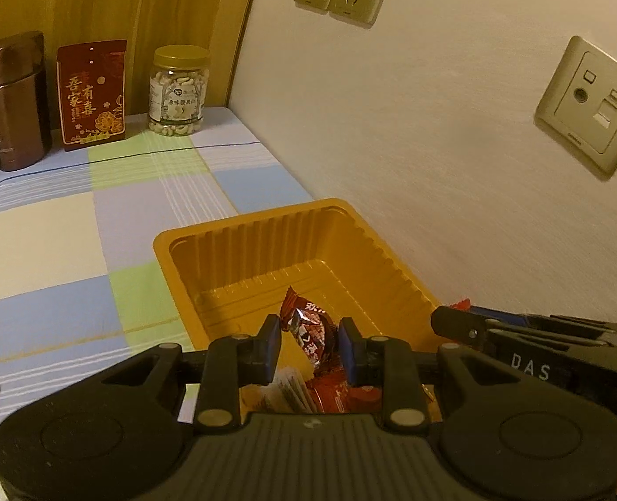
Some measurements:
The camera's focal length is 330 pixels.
**Compute the norm of the vector from pixel (171, 142) to pixel (230, 301). Use centimeters. Leave out the unit.**
31.4

**Let me know the depth of pixel (47, 374). Use centimeters. Leave out the unit.**
20.0

**Calculate the distance from pixel (368, 34) to pixel (47, 374). Use centimeters. Leave out the unit.**
47.9

**Could you figure out which of pixel (171, 142) and pixel (141, 330) is farther away?**
pixel (171, 142)

**How far does pixel (331, 73) lie from the point of view of this shot? Use centimeters. Leave out the unit.**
38.7

**Pixel (368, 34) and pixel (550, 286): which is further from the camera?**
pixel (368, 34)

**So how far is pixel (141, 330) from pixel (331, 73)? Use centimeters. Leave out the unit.**
37.3

**I'd like the distance from the camera to pixel (230, 301). Use centimeters. Leave out the unit.**
31.0

